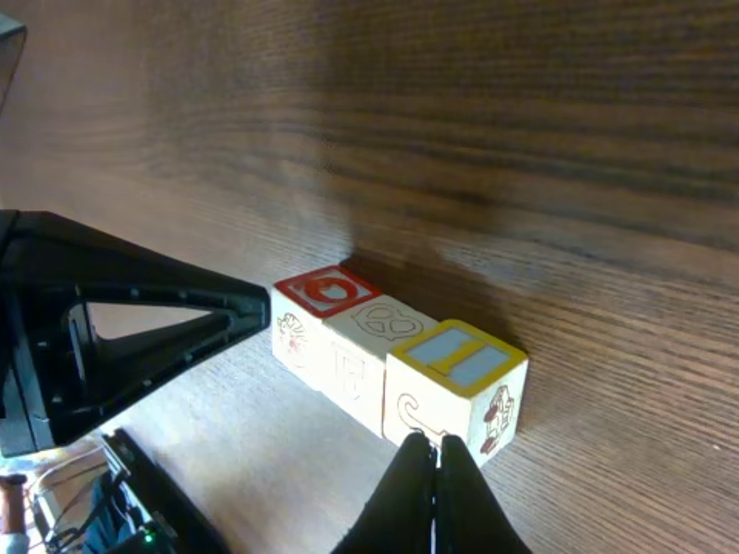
What is the fingertip distance to the yellow block at (459, 356)? Answer in millimeters. Answer in JSON.
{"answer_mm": 49}

